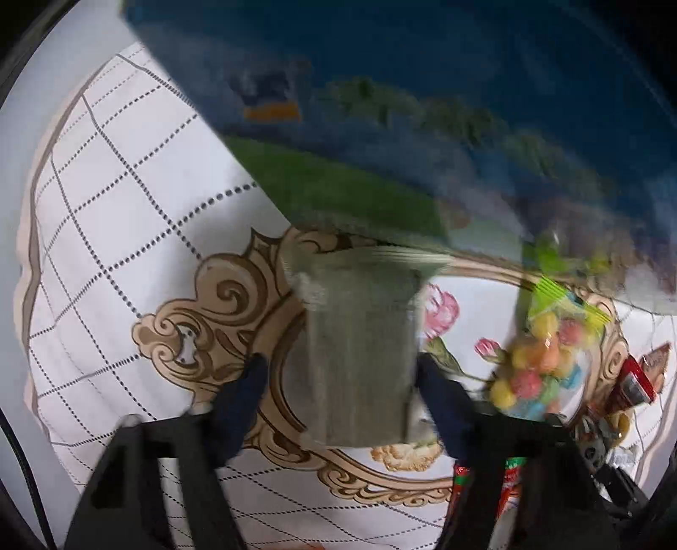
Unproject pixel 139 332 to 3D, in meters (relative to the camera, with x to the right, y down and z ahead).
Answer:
(-0.121, 0.028, 0.120)

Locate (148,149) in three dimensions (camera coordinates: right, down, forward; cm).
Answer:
(-11.7, -8.4, 10.9)

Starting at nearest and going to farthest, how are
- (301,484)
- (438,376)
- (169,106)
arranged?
(438,376)
(169,106)
(301,484)

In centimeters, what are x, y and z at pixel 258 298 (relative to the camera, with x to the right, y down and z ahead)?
(-3.9, 0.6, 11.8)

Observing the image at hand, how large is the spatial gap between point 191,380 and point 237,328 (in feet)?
0.156

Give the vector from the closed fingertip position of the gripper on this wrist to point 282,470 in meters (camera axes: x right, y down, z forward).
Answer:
(-0.038, 0.087, 0.006)

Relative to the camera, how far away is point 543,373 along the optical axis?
0.108m

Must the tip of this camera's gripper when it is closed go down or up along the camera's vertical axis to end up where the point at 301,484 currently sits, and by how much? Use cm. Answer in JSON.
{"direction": "down", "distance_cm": 10.1}

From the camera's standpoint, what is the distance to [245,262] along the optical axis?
0.380ft

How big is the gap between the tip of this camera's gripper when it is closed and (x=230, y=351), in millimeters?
56

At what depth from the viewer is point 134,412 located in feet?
0.411

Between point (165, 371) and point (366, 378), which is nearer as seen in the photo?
point (366, 378)

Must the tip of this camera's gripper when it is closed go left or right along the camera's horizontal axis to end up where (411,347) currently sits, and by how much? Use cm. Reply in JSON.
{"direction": "right", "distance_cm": 2.8}

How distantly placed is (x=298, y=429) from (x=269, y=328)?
63mm

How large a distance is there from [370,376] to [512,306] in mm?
83

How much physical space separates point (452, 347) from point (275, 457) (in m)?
0.126

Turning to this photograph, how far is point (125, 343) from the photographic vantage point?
11.9cm

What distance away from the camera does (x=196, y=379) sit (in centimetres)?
12.4

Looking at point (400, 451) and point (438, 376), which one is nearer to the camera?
point (438, 376)

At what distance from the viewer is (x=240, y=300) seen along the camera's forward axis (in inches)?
4.65

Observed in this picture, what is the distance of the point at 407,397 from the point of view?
100 millimetres

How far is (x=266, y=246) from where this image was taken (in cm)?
11.5

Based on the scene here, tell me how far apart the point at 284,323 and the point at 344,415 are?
0.051m

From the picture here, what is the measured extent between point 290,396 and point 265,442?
0.140ft

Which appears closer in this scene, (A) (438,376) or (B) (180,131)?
(A) (438,376)

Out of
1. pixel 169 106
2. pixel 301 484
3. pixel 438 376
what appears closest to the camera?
pixel 438 376

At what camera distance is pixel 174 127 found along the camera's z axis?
10.8 cm
